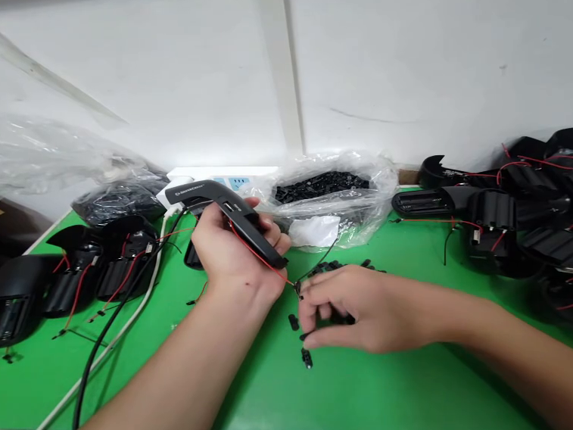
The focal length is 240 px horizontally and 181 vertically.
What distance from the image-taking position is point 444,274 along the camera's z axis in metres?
0.268

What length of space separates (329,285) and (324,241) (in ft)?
0.413

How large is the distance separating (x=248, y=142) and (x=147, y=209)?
0.196m

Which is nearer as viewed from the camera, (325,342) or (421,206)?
(325,342)

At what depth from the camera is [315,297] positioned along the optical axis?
20.0 centimetres

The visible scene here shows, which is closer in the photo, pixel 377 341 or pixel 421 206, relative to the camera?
pixel 377 341

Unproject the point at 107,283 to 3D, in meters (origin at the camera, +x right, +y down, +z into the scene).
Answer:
(-0.212, 0.109, 0.300)

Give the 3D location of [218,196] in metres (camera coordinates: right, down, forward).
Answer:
(-0.056, -0.020, 0.205)

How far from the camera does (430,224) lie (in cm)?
32.2

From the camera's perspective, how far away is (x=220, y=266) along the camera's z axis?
0.183m

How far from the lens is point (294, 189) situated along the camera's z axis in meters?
0.369

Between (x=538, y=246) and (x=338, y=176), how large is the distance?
273 mm

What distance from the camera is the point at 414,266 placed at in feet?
0.919

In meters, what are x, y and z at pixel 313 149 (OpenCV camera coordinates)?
(0.043, -0.136, 0.369)

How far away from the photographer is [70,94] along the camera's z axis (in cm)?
31.1

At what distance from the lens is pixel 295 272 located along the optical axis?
0.296 m

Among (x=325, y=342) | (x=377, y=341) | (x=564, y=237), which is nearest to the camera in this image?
(x=377, y=341)

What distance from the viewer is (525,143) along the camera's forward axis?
0.321m

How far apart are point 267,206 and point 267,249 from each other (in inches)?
4.20

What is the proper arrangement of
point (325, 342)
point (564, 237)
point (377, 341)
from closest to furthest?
1. point (377, 341)
2. point (325, 342)
3. point (564, 237)

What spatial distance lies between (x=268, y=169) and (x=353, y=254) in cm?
20.7

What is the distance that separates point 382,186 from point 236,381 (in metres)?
0.321

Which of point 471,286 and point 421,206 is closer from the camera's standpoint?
point 471,286
